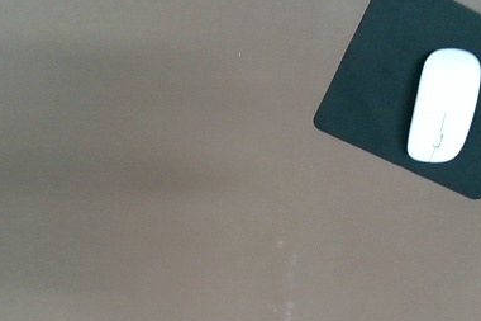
Can you estimate how wide the mouse @ (447, 97) actually is? [inches] 2.3
How long is the mouse @ (447, 97) at its longest point? [inches] 4.4
Estimate the distance from the camera to the mouse @ (447, 97). [inches] 18.8
